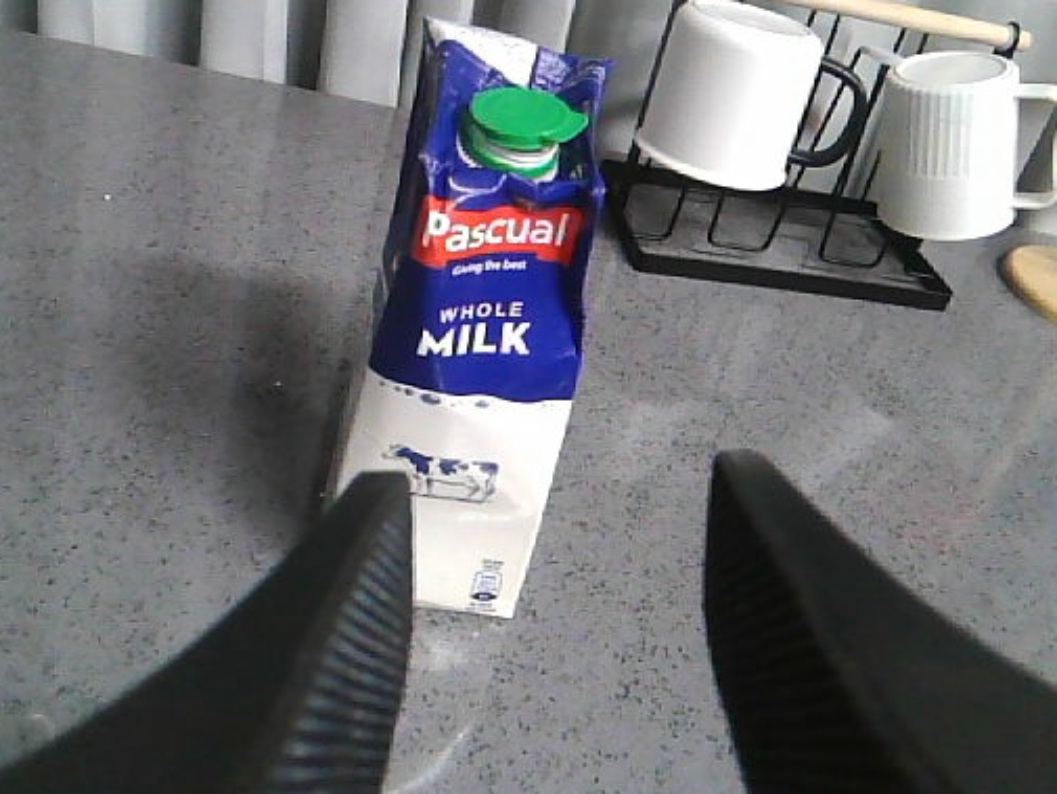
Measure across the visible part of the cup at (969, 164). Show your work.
Physical size: about 11.6 cm
Edge pixels: (961, 238), (982, 53)
Size in the image = sqrt((982 - 961)^2 + (238 - 53)^2) = 186 px
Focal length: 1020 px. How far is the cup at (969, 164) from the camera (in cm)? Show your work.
Distance from the camera = focal length * physical size / size in the image = 1020 * 11.6 / 186 = 63.6 cm
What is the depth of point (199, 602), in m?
0.358
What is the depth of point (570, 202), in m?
0.306
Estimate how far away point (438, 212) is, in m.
0.291
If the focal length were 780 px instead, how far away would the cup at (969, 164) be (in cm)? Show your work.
Distance from the camera = focal length * physical size / size in the image = 780 * 11.6 / 186 = 48.6 cm
